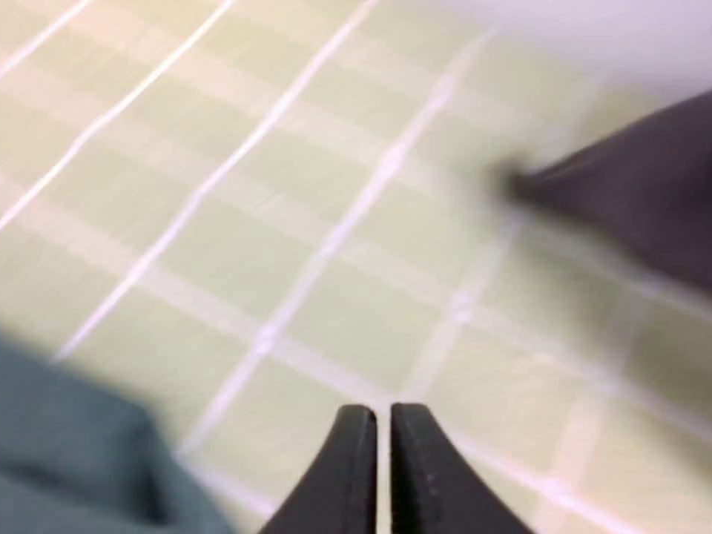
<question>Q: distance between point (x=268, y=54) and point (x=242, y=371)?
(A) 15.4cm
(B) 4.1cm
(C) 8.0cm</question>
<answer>(A) 15.4cm</answer>
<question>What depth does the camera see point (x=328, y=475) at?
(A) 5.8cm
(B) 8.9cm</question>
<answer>(B) 8.9cm</answer>
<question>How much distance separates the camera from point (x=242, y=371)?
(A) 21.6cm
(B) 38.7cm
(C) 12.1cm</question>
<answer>(A) 21.6cm</answer>
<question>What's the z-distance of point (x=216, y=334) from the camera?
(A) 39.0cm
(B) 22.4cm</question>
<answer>(B) 22.4cm</answer>
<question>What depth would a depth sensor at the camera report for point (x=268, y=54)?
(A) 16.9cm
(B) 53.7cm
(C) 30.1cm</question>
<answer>(C) 30.1cm</answer>
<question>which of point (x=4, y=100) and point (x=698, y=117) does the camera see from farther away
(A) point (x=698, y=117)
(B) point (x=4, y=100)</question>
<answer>(B) point (x=4, y=100)</answer>
